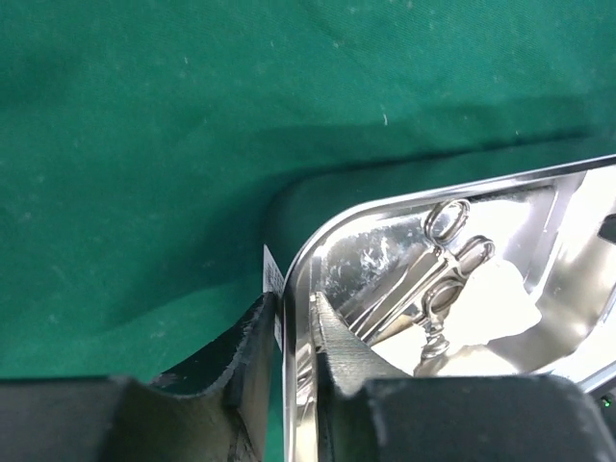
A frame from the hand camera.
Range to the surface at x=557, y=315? 10.5 inches
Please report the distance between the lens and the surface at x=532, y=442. 1.2 inches
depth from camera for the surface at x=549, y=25 6.7 inches
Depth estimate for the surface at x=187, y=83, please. 4.6 inches
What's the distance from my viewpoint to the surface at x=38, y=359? 5.4 inches
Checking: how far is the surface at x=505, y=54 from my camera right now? 6.6 inches
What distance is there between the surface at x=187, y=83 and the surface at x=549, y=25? 6.5 inches
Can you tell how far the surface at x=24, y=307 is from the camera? 5.0 inches
